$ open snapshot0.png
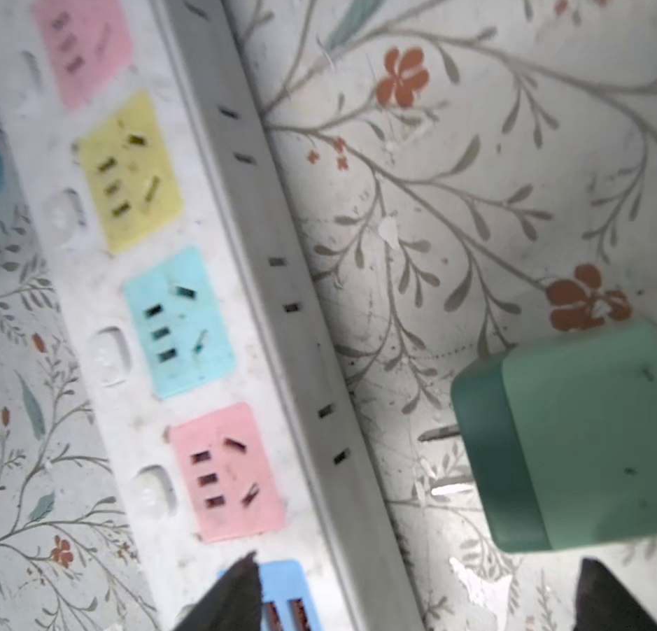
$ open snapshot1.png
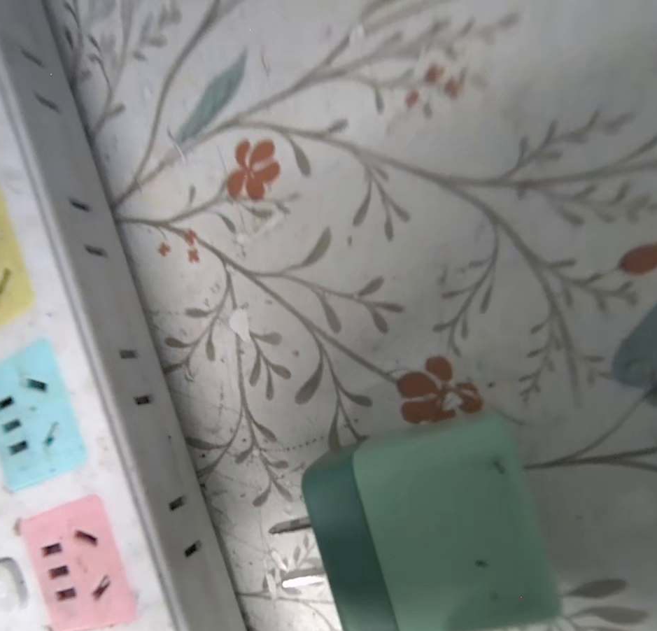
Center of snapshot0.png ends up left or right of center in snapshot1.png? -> left
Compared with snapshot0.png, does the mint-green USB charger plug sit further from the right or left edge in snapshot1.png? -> right
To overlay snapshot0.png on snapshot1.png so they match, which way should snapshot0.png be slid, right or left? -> left
